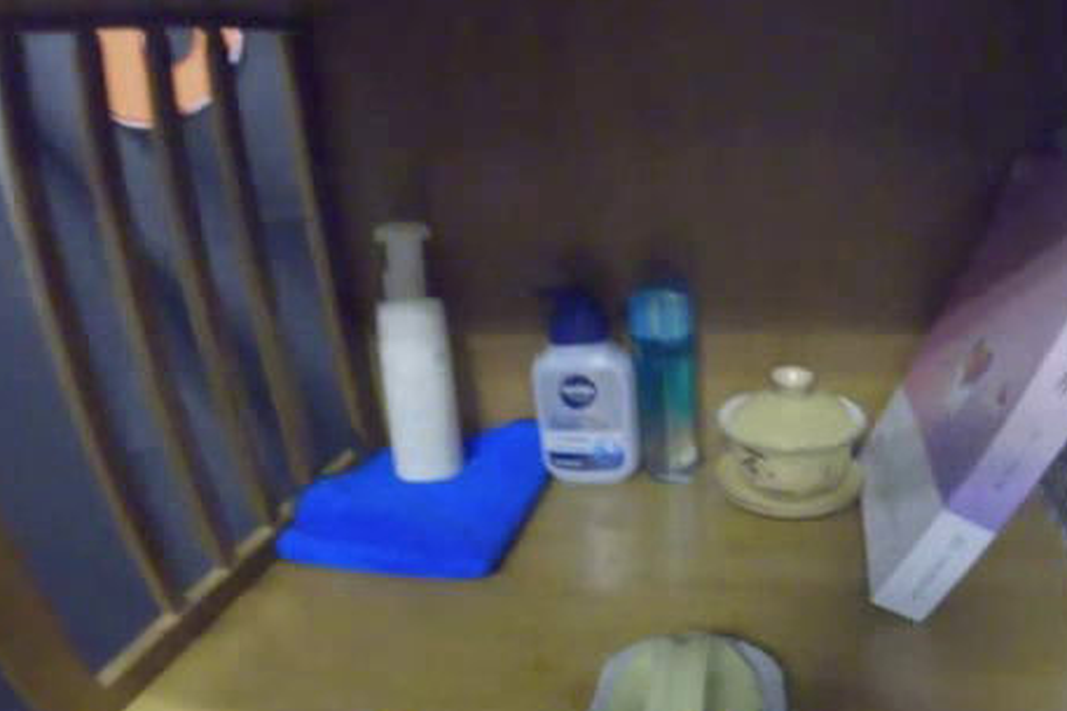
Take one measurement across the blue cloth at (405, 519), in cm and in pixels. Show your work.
Actual span ≈ 16.0 cm
Edge pixels: (280, 546), (541, 490)
Span in pixels = √((541 − 280)² + (546 − 490)²) = 267 px
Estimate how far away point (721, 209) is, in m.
0.409
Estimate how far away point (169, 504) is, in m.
0.373
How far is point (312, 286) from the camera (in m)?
0.486
